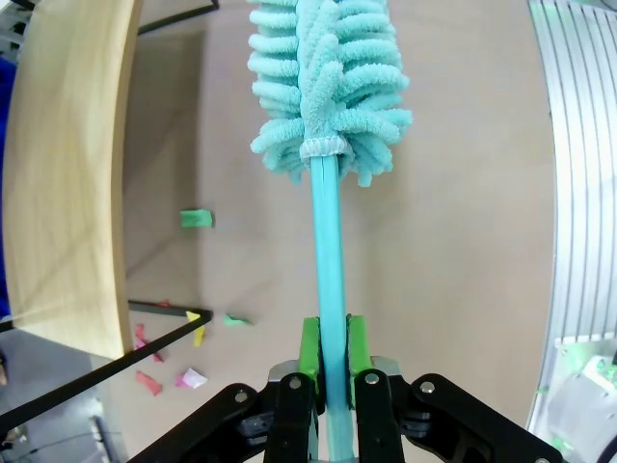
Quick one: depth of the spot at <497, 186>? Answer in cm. 33.1
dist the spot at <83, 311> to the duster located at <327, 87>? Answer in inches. 10.9
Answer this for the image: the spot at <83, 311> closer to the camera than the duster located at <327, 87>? no
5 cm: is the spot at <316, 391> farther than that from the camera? yes
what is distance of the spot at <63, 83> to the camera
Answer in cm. 25.1
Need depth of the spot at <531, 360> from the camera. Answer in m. 0.331
